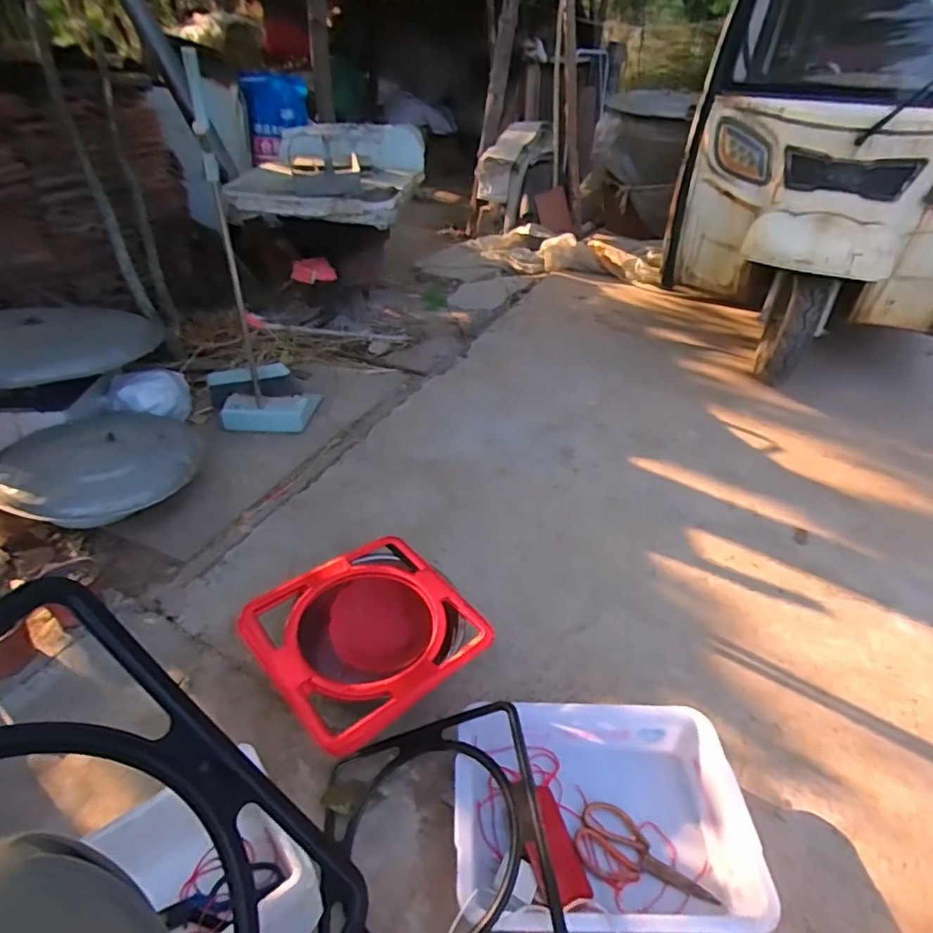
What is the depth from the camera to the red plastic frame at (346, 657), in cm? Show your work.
Edge pixels: (280, 696), (436, 571)
Actual size parallel to the image plane ≈ 35.6 cm
Apparent size = sqrt((436 - 280)^2 + (696 - 571)^2) = 200 px
Focal length ≈ 560 px
Depth = focal length * actual size / apparent size = 560 * 35.6 / 200 = 99.7 cm
